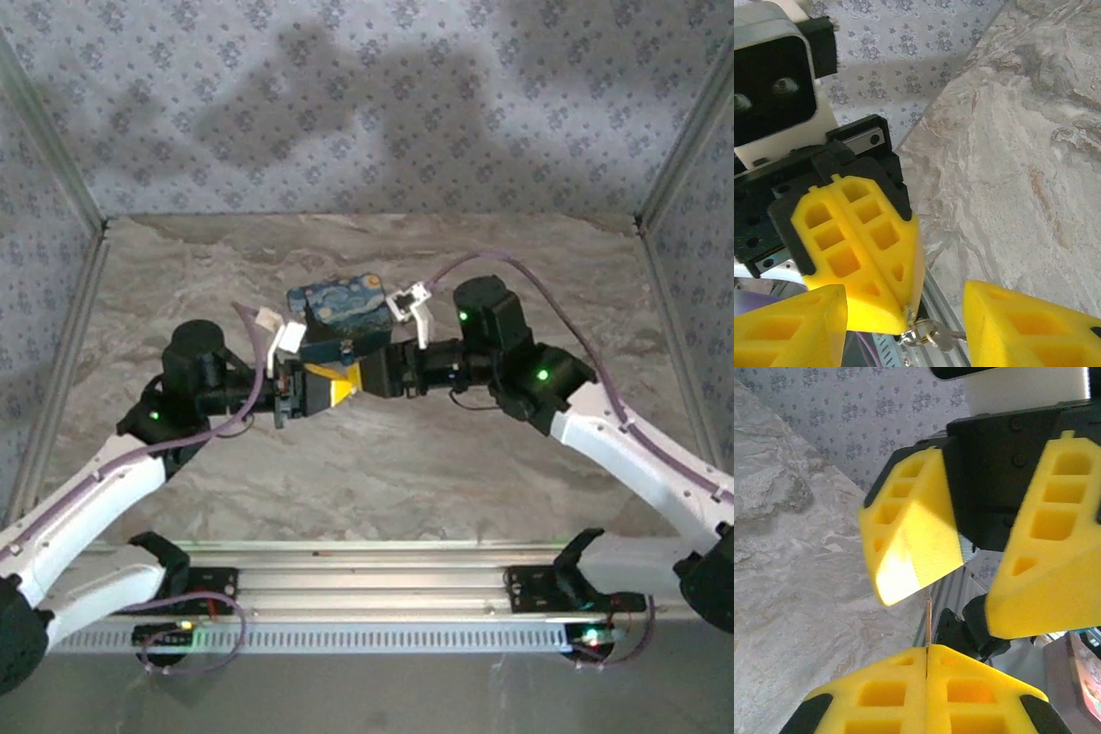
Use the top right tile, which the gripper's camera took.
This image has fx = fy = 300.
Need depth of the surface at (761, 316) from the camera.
The depth is 2.7 inches.
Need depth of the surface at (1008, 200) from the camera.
The depth is 16.7 inches.
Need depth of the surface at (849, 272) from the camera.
The depth is 4.5 inches.
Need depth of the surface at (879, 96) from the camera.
The depth is 26.1 inches.
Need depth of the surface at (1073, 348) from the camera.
The depth is 2.4 inches.
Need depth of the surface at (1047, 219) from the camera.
The depth is 14.7 inches.
